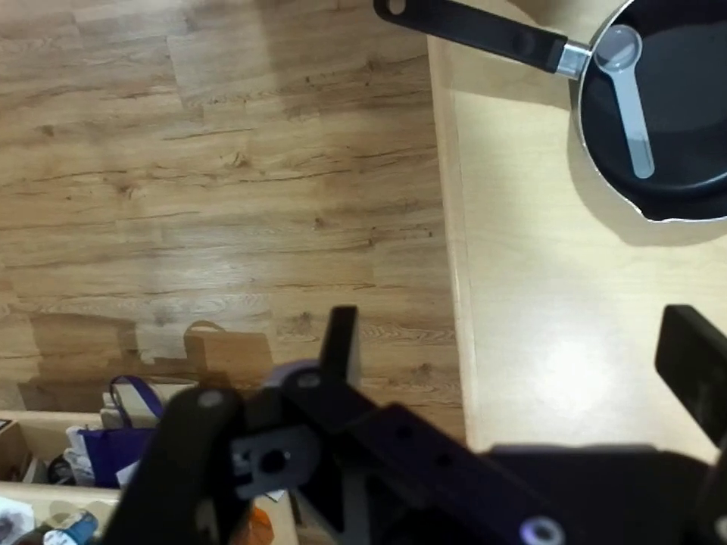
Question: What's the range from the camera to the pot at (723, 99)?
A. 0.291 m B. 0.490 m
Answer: B. 0.490 m

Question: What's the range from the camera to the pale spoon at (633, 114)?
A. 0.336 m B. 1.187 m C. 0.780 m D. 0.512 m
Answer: D. 0.512 m

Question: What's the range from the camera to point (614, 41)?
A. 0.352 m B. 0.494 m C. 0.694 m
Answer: B. 0.494 m

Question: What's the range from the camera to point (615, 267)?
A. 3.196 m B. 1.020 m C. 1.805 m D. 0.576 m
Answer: D. 0.576 m

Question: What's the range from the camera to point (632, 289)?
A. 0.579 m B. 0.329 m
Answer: A. 0.579 m

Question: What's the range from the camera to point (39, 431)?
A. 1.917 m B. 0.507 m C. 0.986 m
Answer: A. 1.917 m

